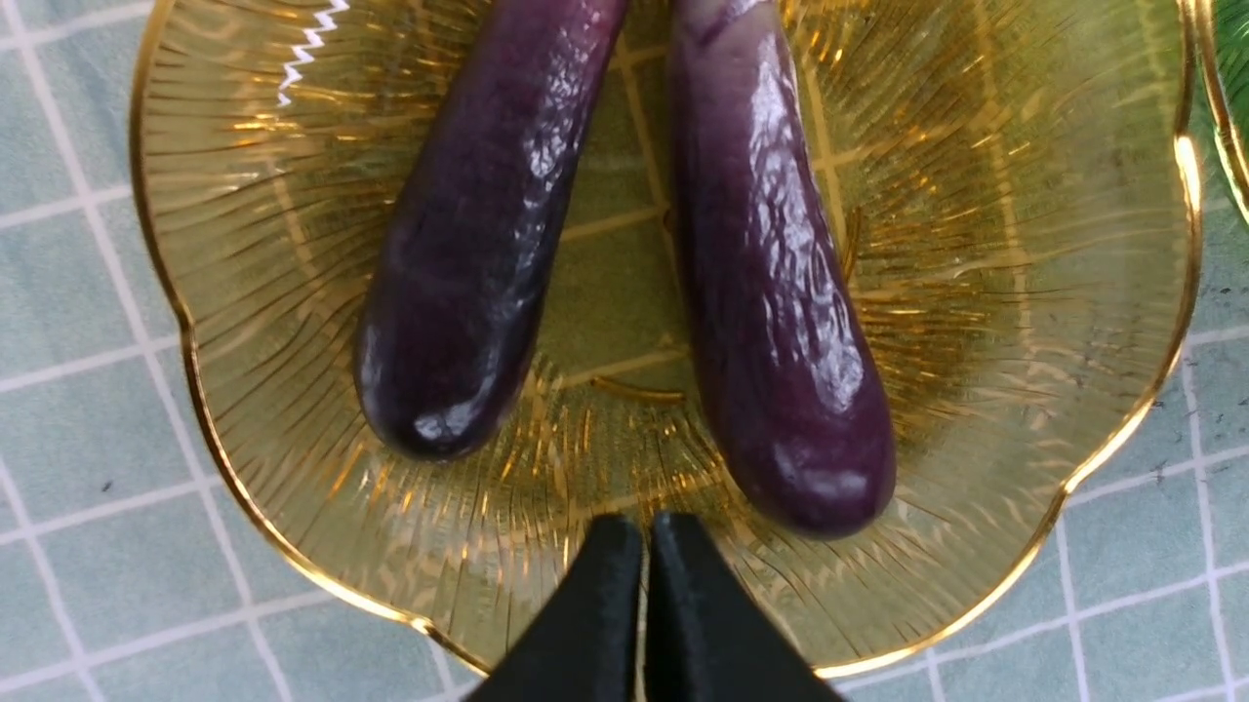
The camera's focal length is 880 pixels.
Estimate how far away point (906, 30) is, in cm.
23.4
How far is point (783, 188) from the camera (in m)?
0.205
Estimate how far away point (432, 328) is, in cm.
20.2
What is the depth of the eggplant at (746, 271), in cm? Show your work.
Real size ≈ 3.7 cm
Endpoints: (683, 289), (833, 247)
Size in the image = √((833 − 683)² + (289 − 247)²) = 156 px
Distance = focal length × real size ÷ size in the image = 880 × 3.7 ÷ 156 = 20.9 cm
